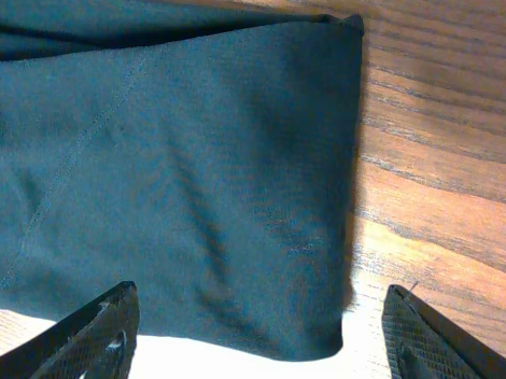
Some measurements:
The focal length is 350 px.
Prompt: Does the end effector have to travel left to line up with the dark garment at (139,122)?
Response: yes

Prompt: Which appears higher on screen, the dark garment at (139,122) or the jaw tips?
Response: the dark garment at (139,122)

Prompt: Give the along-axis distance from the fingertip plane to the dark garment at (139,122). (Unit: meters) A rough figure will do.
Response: 0.10

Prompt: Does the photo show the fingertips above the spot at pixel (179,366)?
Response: yes

